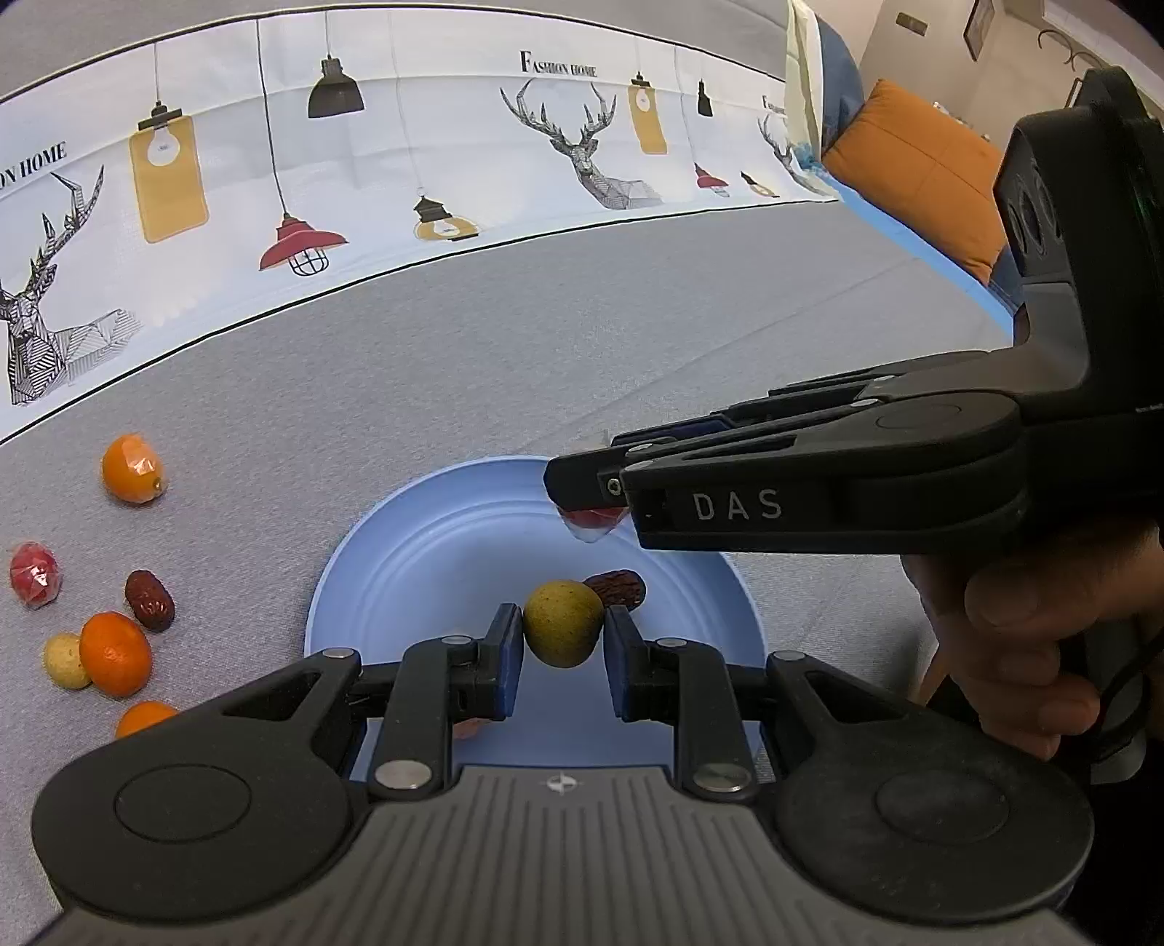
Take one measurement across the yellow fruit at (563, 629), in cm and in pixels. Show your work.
Actual span ≈ 2.4 cm
Endpoints: (563, 580), (563, 667)
Span in pixels = 667 − 580 = 87 px
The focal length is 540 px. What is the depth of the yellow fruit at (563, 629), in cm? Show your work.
Distance = focal length × actual span ÷ span in pixels = 540 × 2.4 ÷ 87 = 14.9 cm
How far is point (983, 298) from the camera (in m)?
0.865
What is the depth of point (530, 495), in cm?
27.2
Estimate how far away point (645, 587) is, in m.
0.250
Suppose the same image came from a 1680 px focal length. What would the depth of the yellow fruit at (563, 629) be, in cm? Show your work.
Distance = focal length × actual span ÷ span in pixels = 1680 × 2.4 ÷ 87 = 46.3 cm
